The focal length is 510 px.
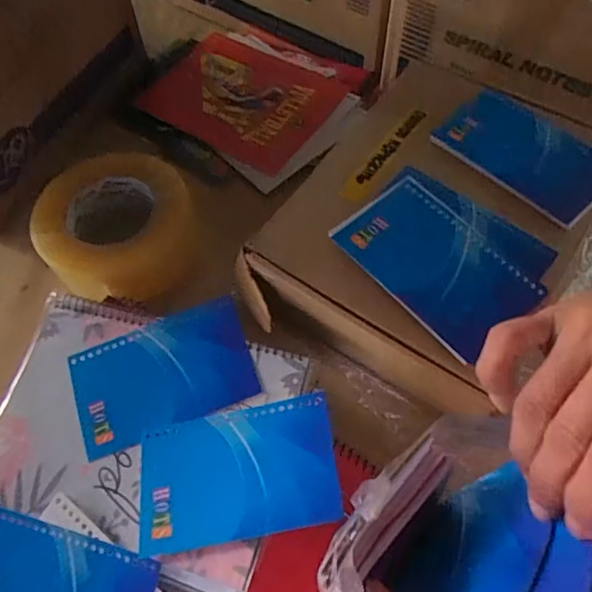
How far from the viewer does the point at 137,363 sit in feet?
1.224

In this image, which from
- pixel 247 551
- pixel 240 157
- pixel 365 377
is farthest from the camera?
pixel 240 157

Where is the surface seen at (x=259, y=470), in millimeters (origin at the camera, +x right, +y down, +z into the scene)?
(-23, 111, 324)

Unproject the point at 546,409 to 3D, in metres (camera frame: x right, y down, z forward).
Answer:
(0.099, 0.045, 0.202)

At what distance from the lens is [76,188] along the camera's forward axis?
1.468ft

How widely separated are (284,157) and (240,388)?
0.834 ft

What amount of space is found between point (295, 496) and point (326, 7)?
23.51 inches

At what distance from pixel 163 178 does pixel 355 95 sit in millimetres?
223

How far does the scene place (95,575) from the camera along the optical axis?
0.320 m

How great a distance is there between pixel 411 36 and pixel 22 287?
0.504 m

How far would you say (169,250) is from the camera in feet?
1.493

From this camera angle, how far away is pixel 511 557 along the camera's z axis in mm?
219

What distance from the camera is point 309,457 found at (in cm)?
32.0

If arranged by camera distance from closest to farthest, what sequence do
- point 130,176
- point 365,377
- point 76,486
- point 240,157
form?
point 76,486, point 365,377, point 130,176, point 240,157

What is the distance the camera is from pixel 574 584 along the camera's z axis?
0.186 m

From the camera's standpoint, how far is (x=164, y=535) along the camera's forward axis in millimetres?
317

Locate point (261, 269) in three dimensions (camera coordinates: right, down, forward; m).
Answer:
(-0.026, -0.019, 0.379)

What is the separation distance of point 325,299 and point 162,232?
183 mm

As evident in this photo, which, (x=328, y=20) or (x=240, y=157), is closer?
(x=240, y=157)

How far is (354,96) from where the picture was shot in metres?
0.534

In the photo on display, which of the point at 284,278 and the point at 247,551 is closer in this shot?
the point at 247,551

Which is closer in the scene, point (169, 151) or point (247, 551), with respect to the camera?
point (247, 551)

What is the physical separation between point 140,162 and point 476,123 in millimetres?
295
